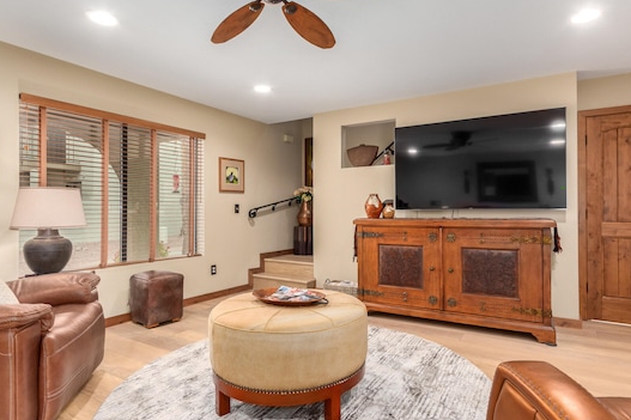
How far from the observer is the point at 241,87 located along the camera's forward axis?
3681 millimetres

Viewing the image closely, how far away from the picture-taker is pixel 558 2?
2067 millimetres

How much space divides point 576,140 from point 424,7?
2049mm

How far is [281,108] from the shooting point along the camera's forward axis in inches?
173

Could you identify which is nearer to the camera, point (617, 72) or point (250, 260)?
point (617, 72)

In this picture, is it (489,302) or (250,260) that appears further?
(250,260)

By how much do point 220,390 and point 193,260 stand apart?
2.64 metres

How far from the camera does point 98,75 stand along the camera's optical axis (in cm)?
337

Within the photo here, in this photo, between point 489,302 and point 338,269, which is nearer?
point 489,302

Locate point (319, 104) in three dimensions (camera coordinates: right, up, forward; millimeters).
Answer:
(53, 1274, 4249)

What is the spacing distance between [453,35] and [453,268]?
78.0 inches

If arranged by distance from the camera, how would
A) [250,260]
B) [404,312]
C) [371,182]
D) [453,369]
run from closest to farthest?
[453,369], [404,312], [371,182], [250,260]

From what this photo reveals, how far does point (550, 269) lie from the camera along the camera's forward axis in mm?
2859

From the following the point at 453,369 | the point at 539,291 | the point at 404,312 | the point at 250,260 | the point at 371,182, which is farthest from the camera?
the point at 250,260

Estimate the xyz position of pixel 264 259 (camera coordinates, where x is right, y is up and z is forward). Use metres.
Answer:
(-0.74, -0.72, 5.17)

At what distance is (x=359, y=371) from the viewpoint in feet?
6.05

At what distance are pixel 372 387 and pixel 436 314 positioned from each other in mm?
1447

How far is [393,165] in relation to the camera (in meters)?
4.11

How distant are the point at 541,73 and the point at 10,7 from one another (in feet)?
13.5

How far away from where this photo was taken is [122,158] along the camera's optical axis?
3620mm

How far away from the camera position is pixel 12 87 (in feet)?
9.33

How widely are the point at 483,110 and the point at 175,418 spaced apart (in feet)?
12.0

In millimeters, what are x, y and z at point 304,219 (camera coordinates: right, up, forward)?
(-149, -145, 5258)
